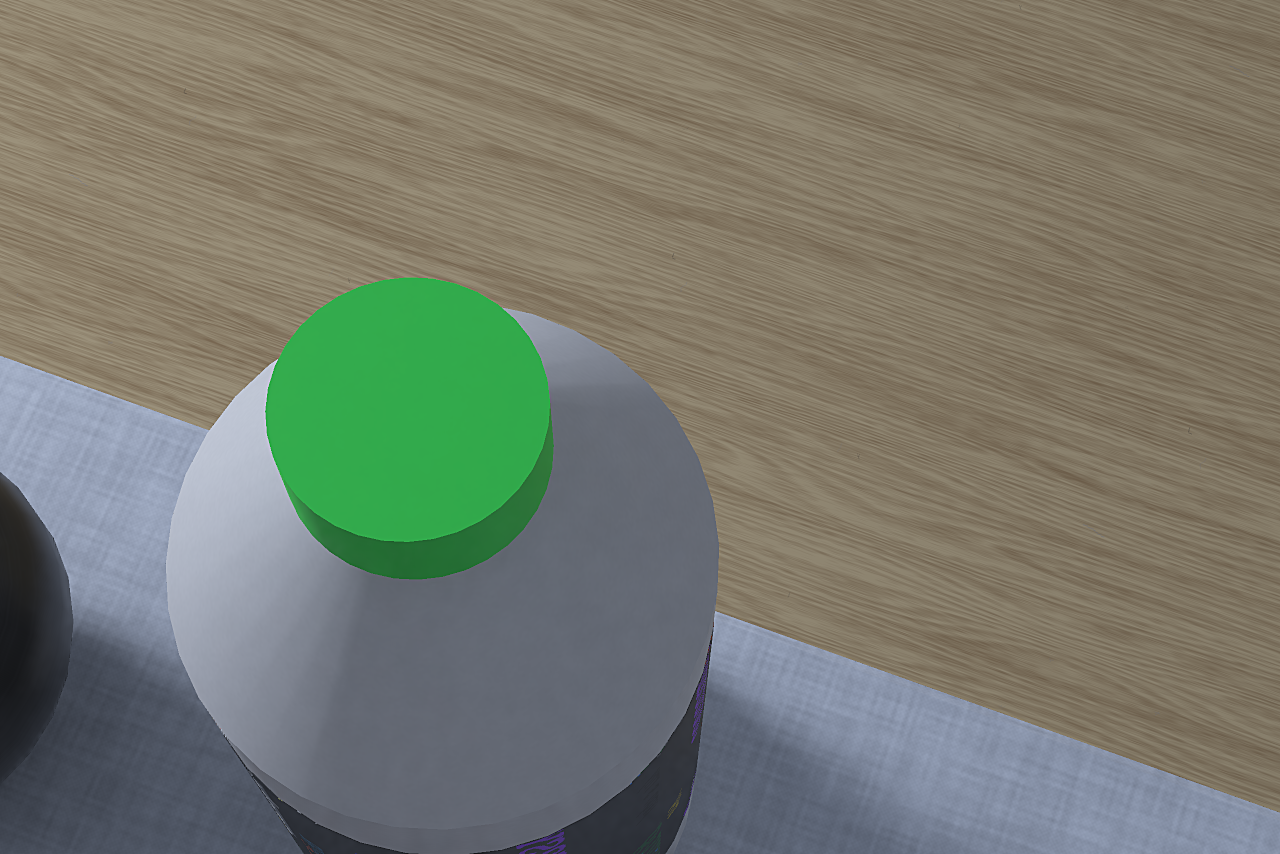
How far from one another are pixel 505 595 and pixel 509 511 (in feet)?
0.07

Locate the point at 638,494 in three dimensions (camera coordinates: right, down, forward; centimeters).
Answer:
(0.0, 0.8, 28.1)

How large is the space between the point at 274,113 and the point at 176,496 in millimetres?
986

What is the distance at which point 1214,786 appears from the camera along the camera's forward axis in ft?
4.05

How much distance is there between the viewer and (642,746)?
0.29 m

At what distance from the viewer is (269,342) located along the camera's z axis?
1.32 meters

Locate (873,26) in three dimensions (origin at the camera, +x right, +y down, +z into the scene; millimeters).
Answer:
(139, -239, 1399)

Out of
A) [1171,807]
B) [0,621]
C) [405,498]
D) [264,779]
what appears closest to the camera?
[405,498]

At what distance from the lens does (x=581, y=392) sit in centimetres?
28.3

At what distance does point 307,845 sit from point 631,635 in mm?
78

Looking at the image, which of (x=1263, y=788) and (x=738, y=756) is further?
(x=1263, y=788)

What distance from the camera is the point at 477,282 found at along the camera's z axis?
4.386 feet

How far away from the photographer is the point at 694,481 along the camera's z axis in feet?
0.97

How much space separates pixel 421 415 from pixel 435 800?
5.6cm

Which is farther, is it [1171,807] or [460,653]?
[1171,807]

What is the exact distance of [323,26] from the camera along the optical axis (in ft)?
4.58

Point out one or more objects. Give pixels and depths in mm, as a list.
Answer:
- bottle (451, 584): 260 mm

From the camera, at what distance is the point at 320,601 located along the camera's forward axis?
265mm
